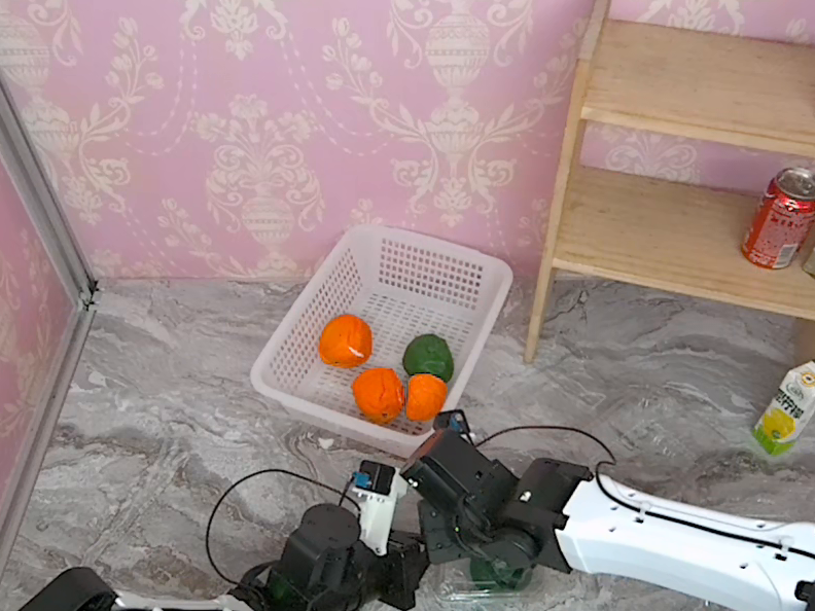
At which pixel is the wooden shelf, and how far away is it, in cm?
(784, 243), 90.4 cm
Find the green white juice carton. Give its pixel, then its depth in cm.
(804, 390), 93.5 cm
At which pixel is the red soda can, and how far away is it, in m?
(776, 231), 0.898 m
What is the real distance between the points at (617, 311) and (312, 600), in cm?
72.3
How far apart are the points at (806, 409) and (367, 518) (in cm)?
56.8
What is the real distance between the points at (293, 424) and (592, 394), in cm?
42.6
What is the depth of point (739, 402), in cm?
108.6
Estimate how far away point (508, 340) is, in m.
1.157
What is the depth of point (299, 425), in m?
1.062
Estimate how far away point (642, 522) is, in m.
0.547
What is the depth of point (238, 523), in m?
0.969
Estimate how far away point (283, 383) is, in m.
1.045
